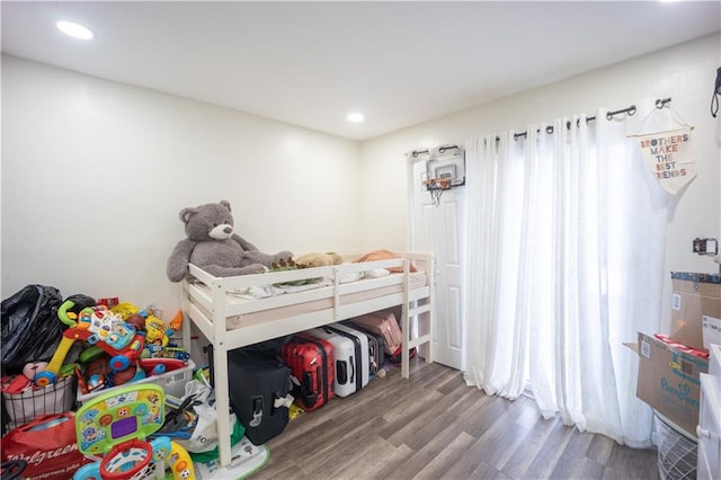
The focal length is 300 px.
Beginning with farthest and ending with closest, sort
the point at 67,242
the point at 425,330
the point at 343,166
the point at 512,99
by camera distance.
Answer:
the point at 343,166 → the point at 425,330 → the point at 512,99 → the point at 67,242

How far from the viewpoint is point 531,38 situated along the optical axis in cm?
165

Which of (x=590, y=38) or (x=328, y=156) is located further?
(x=328, y=156)

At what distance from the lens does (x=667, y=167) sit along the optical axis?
169 centimetres

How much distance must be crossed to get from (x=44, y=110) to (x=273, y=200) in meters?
1.57

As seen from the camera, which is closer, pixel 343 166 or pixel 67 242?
pixel 67 242

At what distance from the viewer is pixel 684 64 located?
1.69 m

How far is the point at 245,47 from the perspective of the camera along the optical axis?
1.70 metres

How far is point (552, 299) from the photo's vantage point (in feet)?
6.88

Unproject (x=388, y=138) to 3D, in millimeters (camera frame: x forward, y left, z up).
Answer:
(3268, -301, 1110)

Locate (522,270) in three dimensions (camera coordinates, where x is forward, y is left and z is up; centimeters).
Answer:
(220, -119, -23)

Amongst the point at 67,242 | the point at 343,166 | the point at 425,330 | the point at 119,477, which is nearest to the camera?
the point at 119,477

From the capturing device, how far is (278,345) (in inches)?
95.3

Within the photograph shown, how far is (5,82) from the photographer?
1.75 m

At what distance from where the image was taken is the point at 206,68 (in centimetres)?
192

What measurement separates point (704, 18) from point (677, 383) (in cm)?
179

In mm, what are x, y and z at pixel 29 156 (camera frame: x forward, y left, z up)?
(1822, 2008, 510)

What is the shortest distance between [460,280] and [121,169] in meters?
2.77

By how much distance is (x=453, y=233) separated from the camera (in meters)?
2.69

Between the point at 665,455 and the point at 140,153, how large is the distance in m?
3.58

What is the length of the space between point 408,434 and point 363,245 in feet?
6.79

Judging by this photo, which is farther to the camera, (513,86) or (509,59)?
(513,86)

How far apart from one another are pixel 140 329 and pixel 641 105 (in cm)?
346
